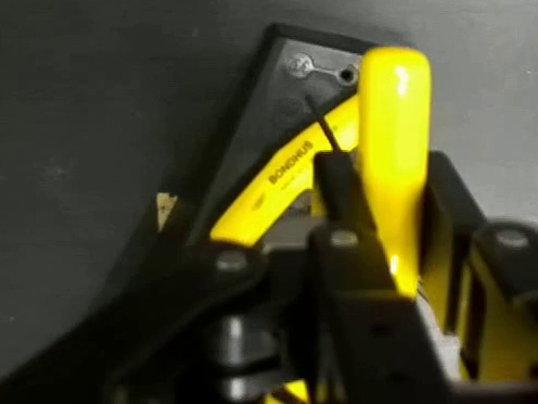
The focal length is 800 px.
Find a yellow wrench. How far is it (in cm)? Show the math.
Location: (394, 125)
Opposite edges: (357, 169), (425, 173)
Size in the image = √((425 − 357)² + (173 − 169)²) = 68 px
Real size ≈ 1.3 cm
Depth = focal length × real size / size in the image = 800 × 1.3 / 68 = 15.3 cm
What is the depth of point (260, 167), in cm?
28.5
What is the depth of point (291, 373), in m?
0.125
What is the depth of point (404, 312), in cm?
10.1
